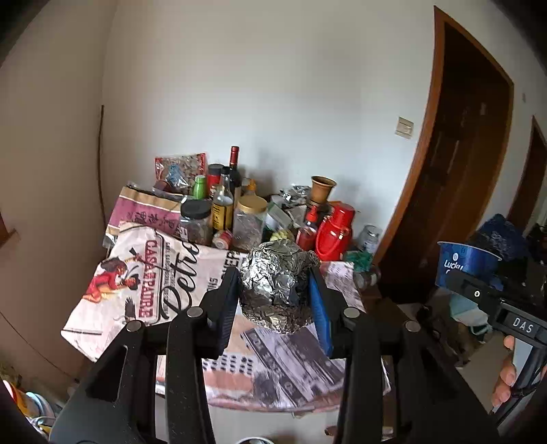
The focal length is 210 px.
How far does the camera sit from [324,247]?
612 mm

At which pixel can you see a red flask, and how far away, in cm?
[337,232], 58.3 cm

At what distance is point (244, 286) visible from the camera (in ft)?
0.34

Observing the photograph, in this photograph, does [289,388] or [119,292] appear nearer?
[289,388]

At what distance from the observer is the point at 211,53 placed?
1.926ft

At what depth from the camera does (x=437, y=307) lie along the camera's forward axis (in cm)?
124.8

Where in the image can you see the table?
(144,273)

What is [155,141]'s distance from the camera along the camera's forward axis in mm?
757

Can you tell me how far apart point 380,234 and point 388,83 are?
0.75 meters

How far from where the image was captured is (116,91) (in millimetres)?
613

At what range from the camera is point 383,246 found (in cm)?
104.0

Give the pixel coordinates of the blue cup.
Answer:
(467,261)

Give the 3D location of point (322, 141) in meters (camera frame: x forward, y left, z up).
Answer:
(0.784, -0.192, 0.311)

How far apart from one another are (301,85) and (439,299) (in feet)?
5.94

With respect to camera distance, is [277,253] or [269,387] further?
[269,387]

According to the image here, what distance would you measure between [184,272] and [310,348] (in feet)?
1.23

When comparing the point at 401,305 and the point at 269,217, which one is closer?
the point at 269,217

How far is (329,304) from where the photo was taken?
83 mm

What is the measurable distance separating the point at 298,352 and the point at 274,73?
34.04 inches

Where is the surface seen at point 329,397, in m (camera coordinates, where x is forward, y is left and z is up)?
(0.291, -0.107, -0.345)
